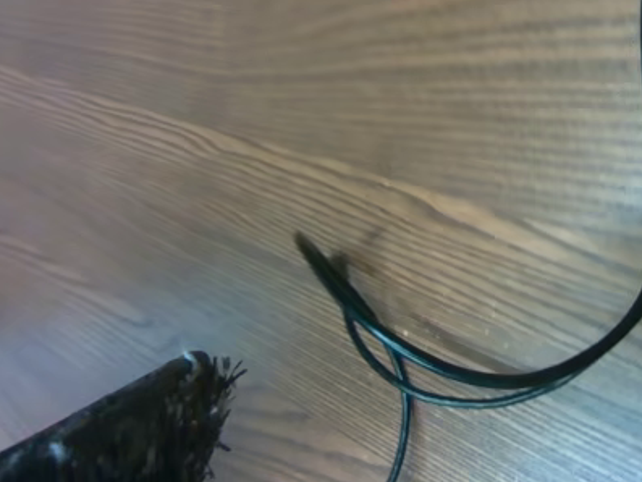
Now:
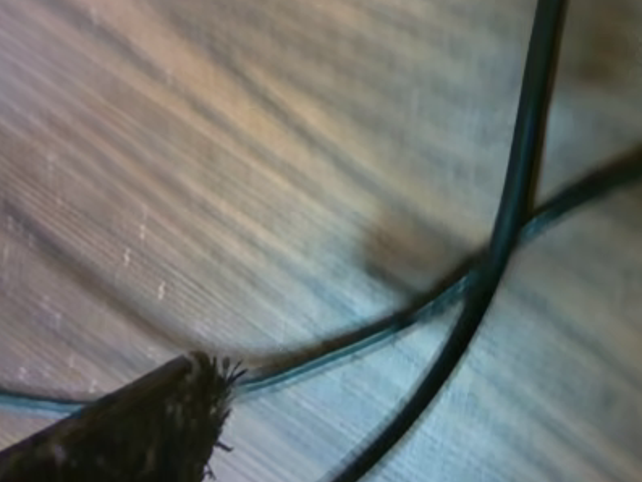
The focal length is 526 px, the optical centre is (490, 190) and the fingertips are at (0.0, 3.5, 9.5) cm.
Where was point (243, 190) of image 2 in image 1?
[539, 280]
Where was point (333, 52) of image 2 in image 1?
[569, 206]
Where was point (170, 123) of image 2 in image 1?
[500, 259]
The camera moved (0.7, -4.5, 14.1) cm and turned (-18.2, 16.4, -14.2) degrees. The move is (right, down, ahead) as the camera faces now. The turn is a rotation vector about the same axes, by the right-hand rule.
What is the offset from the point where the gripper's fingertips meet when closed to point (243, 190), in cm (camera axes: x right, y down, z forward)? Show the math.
In image 1: (539, 280)
Lens distortion: small
Without the rotation = (539, 280) rotated by (18.2, -16.4, 14.2) degrees = (384, 102)
Shift in x = 384 − 243 = 141 px
Pixels from centre = 384 − 490 = -106 px
Depth = (focal length × move right − pixels from centre × move ahead) ÷ shift = (526 × 0.7 − (-106) × 14.1) ÷ 141 = (368.2 − (-1494.6)) ÷ 141 = 1862.8 ÷ 141 = 13.2 cm
Right of the camera = (x − centre x) × depth ÷ focal length = (243 − 490) × 13.2 ÷ 526 = -6.2 cm
Down from the camera = (y − centre y) × depth ÷ focal length = (190 − 190) × 13.2 ÷ 526 = 0.0 cm
Offset = (right, down, depth) − fingertips = (-6.2, 0.0, 13.2) − (0.0, 3.5, 9.5) = (-6.2, -3.5, 3.7) cm
Is that point where the fingertips would close? no
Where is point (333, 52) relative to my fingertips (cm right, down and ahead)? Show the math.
In image 1: (569, 206)
Lens distortion: small
Without the rotation = (569, 206) rotated by (18.2, -16.4, 14.2) degrees = (433, 36)
Shift in x = 433 − 333 = 100 px
Pixels from centre = 433 − 490 = -57 px
Depth = (focal length × move right − pixels from centre × move ahead) ÷ shift = (526 × 0.7 − (-57) × 14.1) ÷ 100 = (368.2 − (-803.7)) ÷ 100 = 1171.9 ÷ 100 = 11.7 cm
Right of the camera = (x − centre x) × depth ÷ focal length = (333 − 490) × 11.7 ÷ 526 = -3.5 cm
Down from the camera = (y − centre y) × depth ÷ focal length = (52 − 190) × 11.7 ÷ 526 = -3.1 cm
Offset = (right, down, depth) − fingertips = (-3.5, -3.1, 11.7) − (0.0, 3.5, 9.5) = (-3.5, -6.6, 2.2) cm
Is that point where the fingertips would close? no
